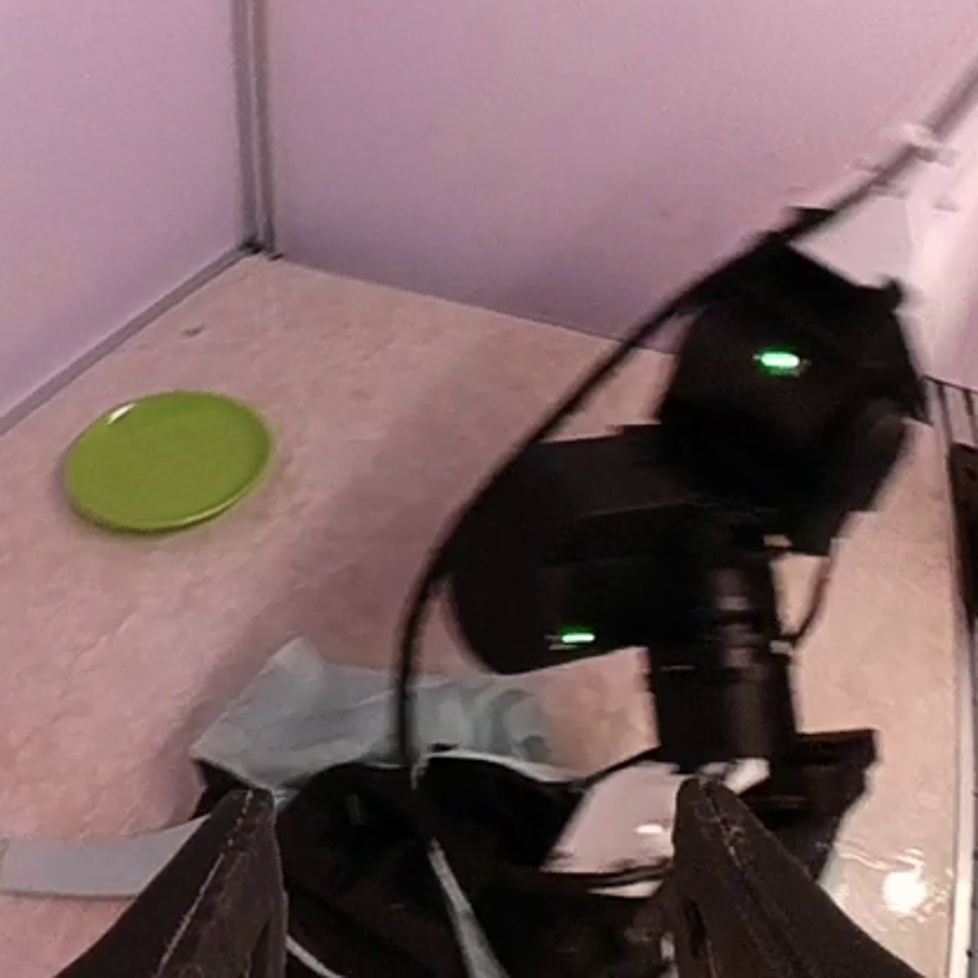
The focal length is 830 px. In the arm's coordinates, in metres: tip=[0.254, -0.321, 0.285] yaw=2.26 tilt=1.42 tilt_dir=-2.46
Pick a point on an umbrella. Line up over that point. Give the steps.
Umbrella: pixel (348, 709)
Where the gripper would land: below the picture
Offset right in the picture ≈ -0.052 m
Offset up in the picture ≈ 0.196 m
Picture right, in the arm's axes = (cos(yaw), sin(yaw)) = (cos(2.26), sin(2.26)) = (-0.636, 0.772)
Picture up, in the arm's axes = (-sin(yaw), cos(yaw)) = (-0.772, -0.636)
Move = offset right × picture right + offset up × picture up = -0.052 × (-0.636, 0.772) + 0.196 × (-0.772, -0.636) = (-0.118, -0.165) m
Goal = tip + move = (0.254, -0.321) + (-0.118, -0.165) = (0.136, -0.486) m
Length of the move = √((-0.118)² + (-0.165)²) = 0.203 m
Lined up to begin with (within 0.02 m)? 0.203 ≥ 0.02, so no
